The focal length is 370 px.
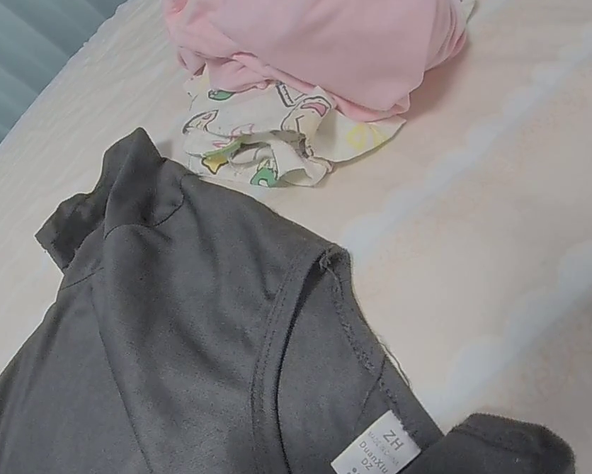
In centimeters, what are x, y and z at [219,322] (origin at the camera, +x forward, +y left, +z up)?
(18.2, 3.8, -4.3)

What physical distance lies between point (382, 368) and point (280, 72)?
175 mm

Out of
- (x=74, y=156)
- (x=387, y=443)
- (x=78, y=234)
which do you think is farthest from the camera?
(x=74, y=156)

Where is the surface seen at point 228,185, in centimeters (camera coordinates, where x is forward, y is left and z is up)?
(24.6, 4.4, 3.5)

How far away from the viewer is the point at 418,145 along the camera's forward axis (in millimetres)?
200

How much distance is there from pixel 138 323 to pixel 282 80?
0.167 meters

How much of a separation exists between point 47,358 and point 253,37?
0.882 feet

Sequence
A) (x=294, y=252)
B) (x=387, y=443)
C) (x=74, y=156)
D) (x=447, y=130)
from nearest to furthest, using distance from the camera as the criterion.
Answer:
(x=387, y=443)
(x=294, y=252)
(x=447, y=130)
(x=74, y=156)

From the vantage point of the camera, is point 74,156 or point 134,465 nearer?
point 134,465

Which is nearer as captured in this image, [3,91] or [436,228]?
[436,228]

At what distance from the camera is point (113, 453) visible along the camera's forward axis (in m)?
0.164

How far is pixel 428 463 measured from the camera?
113mm

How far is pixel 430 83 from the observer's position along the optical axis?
0.726ft

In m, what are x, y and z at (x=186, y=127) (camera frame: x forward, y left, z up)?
(0.263, 0.076, 0.082)

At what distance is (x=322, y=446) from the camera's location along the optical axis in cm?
13.4

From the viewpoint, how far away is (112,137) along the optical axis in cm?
39.5

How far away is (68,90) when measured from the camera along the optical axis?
2.259 ft

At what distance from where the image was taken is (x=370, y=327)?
15.7 cm

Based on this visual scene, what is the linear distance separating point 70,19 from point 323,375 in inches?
58.10

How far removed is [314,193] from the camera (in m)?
0.210

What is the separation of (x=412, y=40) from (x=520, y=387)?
15.0 cm

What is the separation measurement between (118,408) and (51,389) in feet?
0.271

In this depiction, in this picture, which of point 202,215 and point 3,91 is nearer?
point 202,215
